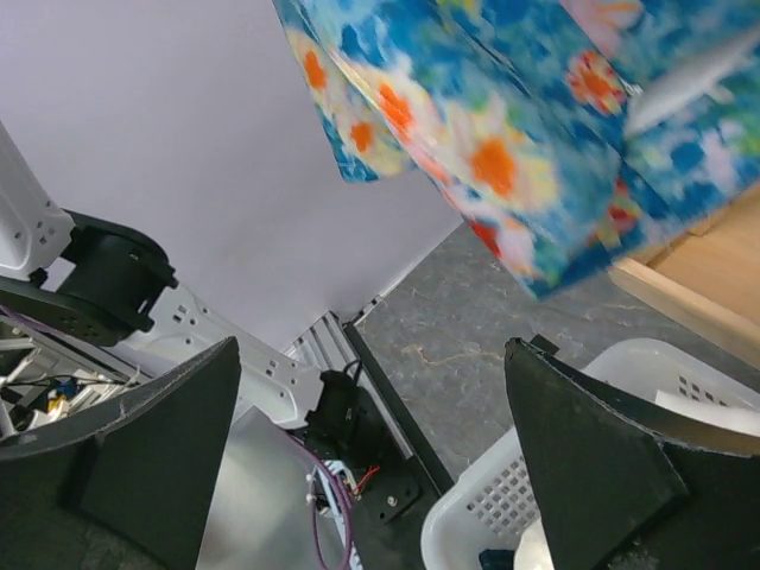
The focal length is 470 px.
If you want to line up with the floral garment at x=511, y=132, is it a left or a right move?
right
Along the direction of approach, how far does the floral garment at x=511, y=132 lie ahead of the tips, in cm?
4.9 cm
